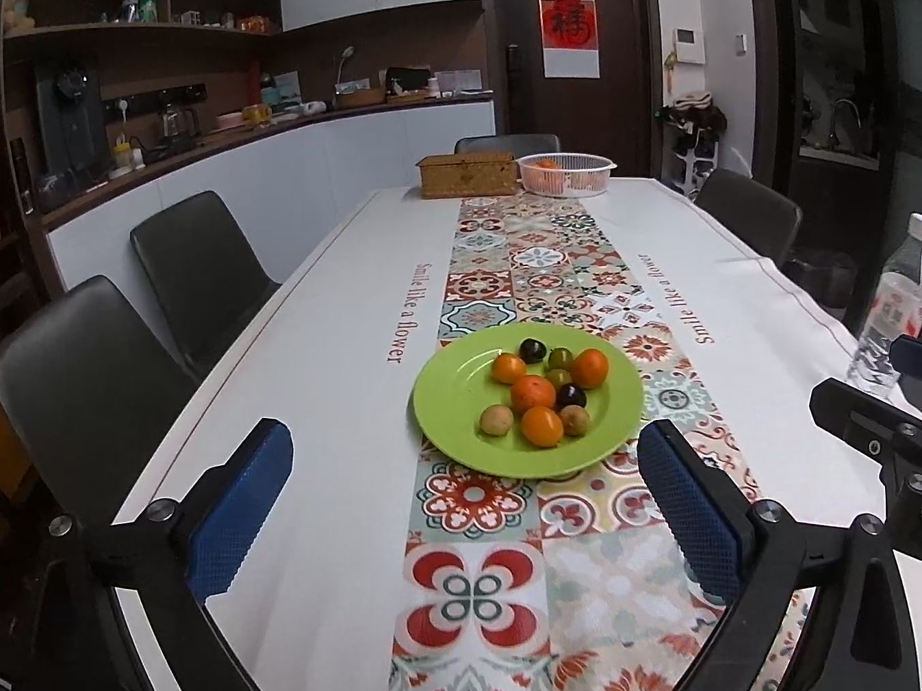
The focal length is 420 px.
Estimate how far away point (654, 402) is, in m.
0.380
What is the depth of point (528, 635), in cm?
20.4
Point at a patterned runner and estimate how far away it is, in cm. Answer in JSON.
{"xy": [555, 602], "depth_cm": 22.3}
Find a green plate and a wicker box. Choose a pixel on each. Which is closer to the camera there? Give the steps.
Green plate: pixel (452, 392), depth ≈ 41.0 cm
Wicker box: pixel (463, 172), depth ≈ 106.3 cm
Comparison: 41.0 < 106.3
Answer: green plate
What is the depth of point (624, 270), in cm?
64.4
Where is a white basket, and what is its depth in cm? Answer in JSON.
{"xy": [578, 176], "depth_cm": 98.4}
